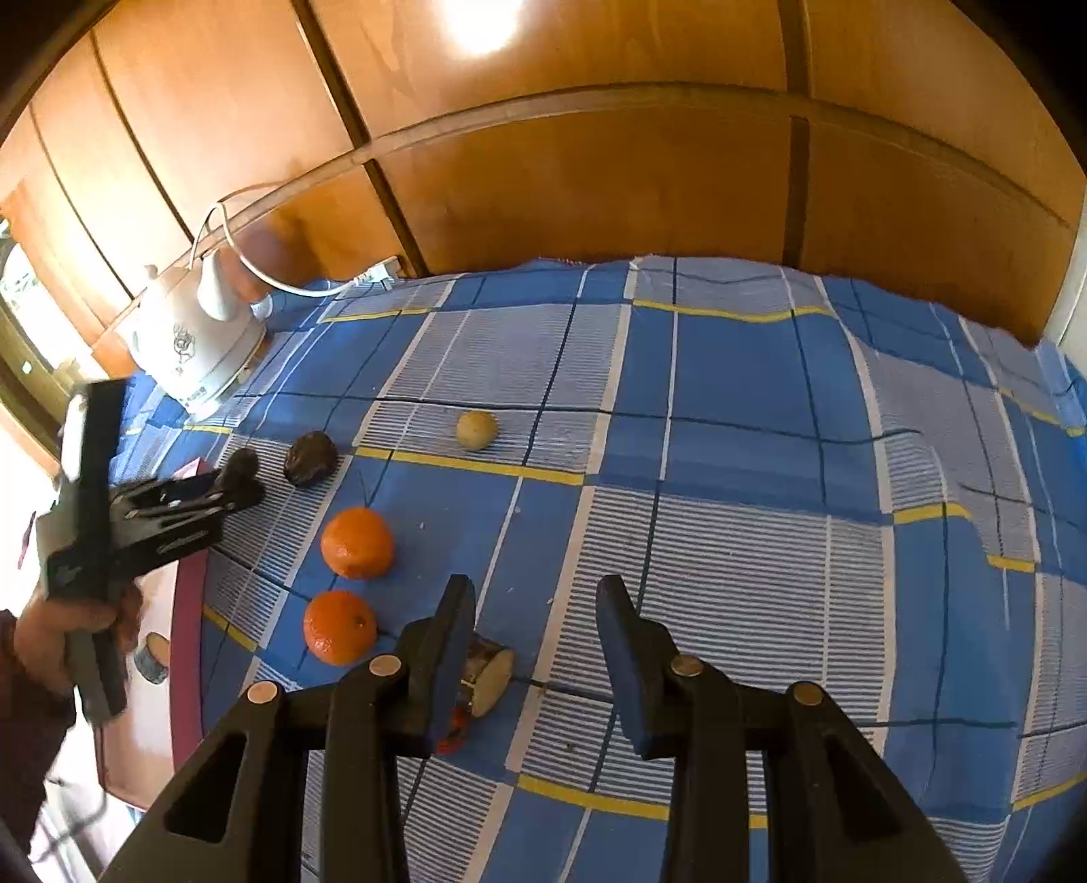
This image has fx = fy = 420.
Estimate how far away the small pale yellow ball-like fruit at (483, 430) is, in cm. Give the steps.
Actual size ~ 2.6 cm
Endpoints: (456, 430), (499, 430)
Apparent size = 499 - 456 = 43 px
Depth = focal length * actual size / apparent size = 420 * 2.6 / 43 = 25.4 cm
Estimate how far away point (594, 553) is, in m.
0.199
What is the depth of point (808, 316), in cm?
23.4
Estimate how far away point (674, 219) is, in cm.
29.9
